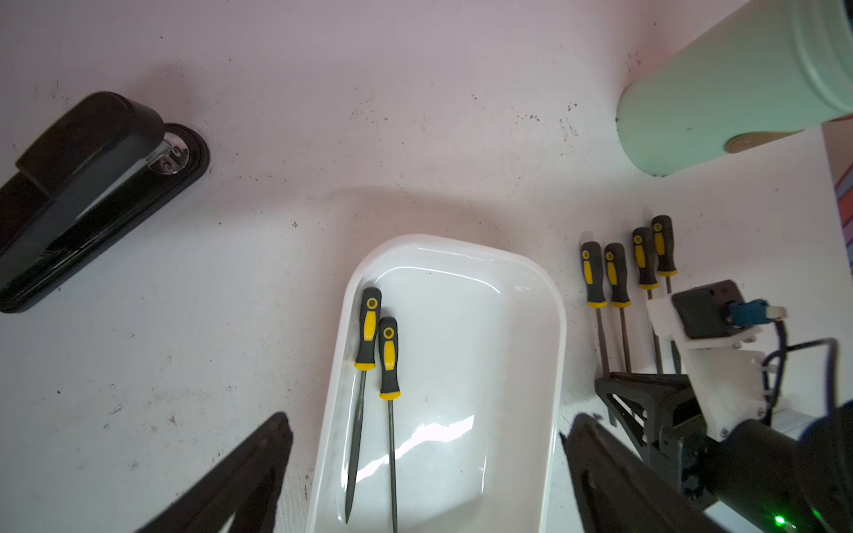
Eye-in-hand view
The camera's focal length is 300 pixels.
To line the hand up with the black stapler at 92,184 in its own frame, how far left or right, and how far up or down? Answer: 197mm to the left / 47mm up
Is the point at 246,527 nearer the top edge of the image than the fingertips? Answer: no
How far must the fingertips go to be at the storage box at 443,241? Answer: around 128mm
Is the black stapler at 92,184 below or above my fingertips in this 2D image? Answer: above
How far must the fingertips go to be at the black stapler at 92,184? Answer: around 232mm
